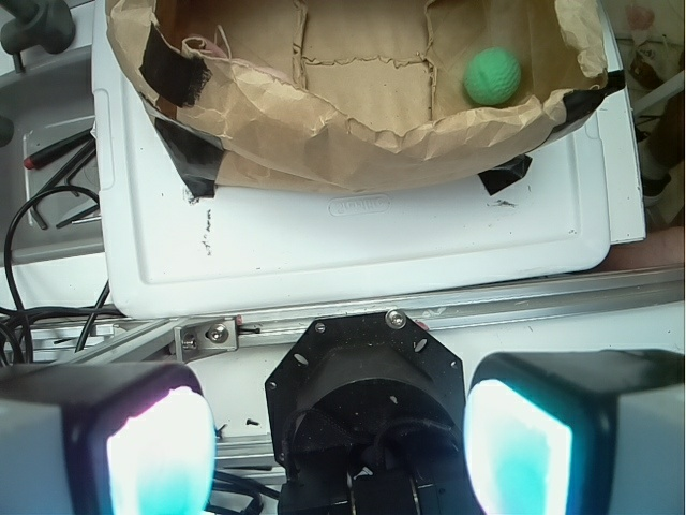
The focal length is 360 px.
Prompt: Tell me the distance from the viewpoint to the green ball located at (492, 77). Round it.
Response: 10 inches

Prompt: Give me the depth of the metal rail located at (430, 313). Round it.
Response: 11 inches

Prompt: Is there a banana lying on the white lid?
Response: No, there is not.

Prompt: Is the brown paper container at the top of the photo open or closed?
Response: Open at the top

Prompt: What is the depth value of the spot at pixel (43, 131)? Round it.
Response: 11 inches

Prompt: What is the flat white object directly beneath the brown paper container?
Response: It is a white plastic lid with rounded corners.

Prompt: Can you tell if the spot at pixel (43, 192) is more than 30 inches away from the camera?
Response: no

